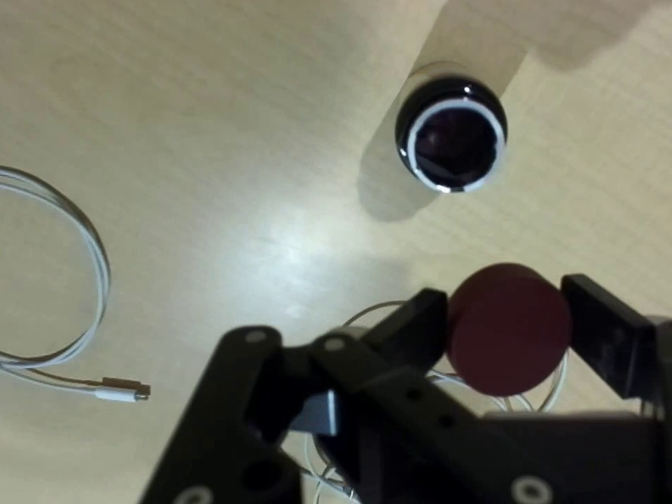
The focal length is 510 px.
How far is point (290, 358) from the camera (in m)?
0.12
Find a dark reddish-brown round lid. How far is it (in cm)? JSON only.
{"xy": [507, 330], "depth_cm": 15.6}
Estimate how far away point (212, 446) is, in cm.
8.6
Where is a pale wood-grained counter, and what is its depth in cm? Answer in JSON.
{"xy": [236, 133], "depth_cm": 28.0}
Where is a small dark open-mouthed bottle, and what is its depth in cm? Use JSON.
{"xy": [452, 136], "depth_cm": 19.6}
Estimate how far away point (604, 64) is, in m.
0.26
